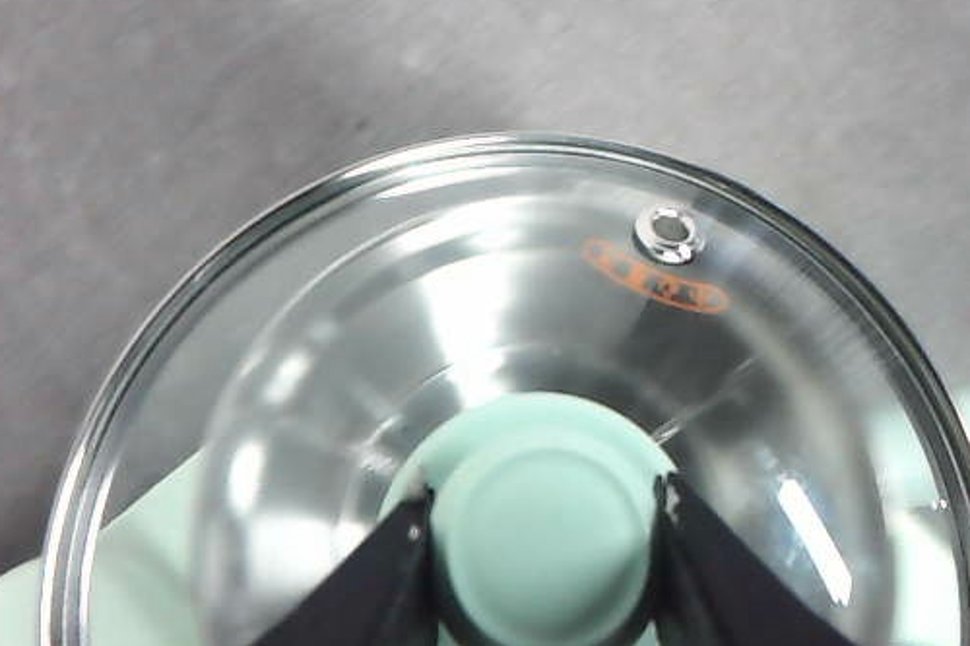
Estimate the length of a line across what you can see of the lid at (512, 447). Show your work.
Real size: about 15.2 cm
Edge pixels: (76, 447), (967, 447)
Apparent size = 967 - 76 = 891 px
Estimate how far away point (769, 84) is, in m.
0.398
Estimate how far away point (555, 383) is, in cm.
16.7
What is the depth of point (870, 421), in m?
0.160
